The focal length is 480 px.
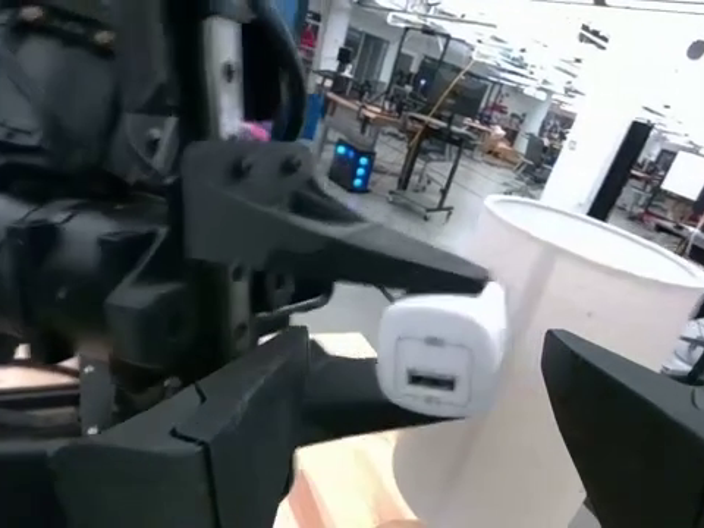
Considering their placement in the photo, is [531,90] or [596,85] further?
[531,90]

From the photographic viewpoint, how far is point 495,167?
5576 mm

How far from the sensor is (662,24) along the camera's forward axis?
12.464 feet

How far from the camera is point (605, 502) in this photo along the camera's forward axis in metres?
0.079

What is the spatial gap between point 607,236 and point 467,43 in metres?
5.864

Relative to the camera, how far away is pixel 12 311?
0.176 metres

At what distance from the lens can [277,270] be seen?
13.6cm

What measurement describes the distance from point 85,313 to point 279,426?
10.6 centimetres

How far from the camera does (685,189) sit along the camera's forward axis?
428.2 centimetres

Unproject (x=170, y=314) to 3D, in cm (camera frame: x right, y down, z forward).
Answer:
(-5.5, 1.5, 14.8)

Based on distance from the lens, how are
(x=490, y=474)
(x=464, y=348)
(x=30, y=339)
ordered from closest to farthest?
(x=464, y=348), (x=30, y=339), (x=490, y=474)

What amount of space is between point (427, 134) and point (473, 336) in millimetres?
5813

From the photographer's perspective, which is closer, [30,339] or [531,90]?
[30,339]

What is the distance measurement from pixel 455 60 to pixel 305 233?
606.8cm

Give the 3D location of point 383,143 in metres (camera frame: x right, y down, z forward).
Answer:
(0.398, -1.494, 5.878)

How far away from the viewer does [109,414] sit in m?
0.567

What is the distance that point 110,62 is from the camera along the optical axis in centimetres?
18.6
